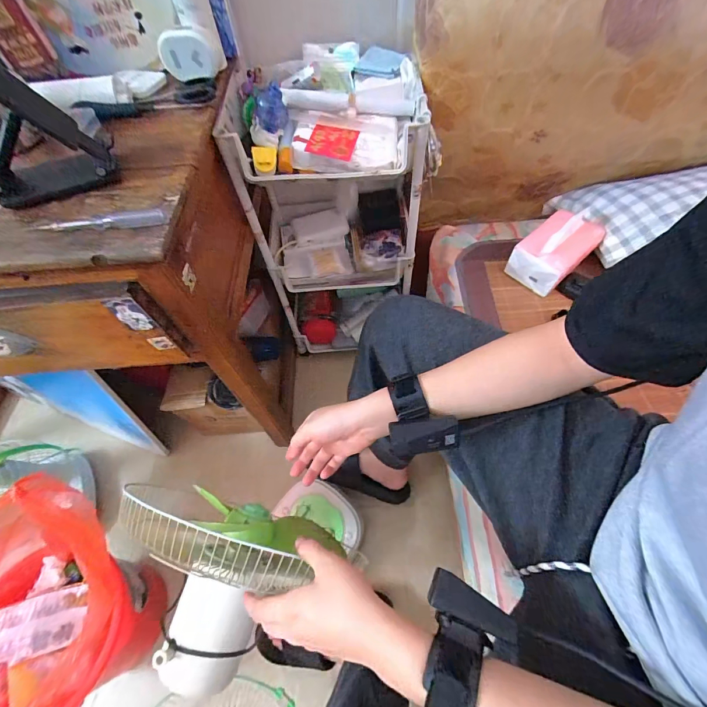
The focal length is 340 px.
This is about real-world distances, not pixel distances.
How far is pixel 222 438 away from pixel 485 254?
0.787m

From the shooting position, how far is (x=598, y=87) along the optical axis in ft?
1.697

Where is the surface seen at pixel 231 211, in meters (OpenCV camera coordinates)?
(-0.194, -0.226, 0.545)

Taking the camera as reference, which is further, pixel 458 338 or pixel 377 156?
pixel 377 156

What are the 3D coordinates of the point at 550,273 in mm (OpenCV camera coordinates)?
(348, -142, 606)

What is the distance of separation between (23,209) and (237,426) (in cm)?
62.0

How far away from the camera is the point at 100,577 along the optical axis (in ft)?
1.612

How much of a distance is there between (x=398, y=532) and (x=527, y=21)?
0.911 m

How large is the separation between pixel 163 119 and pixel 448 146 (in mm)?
433

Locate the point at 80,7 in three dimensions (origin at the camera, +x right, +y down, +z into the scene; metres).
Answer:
(-0.353, -0.447, 0.443)

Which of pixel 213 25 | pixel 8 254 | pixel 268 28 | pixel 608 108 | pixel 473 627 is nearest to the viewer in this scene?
pixel 473 627

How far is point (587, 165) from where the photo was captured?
0.634 meters

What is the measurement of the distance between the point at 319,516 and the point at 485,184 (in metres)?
0.739

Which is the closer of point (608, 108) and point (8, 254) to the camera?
point (8, 254)

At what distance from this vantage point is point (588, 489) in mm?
350

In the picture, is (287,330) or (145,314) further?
(287,330)

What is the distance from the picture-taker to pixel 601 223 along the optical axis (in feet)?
2.143

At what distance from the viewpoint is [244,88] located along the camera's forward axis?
531 mm

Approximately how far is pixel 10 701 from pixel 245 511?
0.447m

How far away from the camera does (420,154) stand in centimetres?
50.7

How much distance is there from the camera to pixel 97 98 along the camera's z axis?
43.2 cm

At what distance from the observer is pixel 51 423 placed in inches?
35.97

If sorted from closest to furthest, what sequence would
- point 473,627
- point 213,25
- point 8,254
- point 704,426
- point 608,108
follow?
1. point 704,426
2. point 473,627
3. point 8,254
4. point 213,25
5. point 608,108
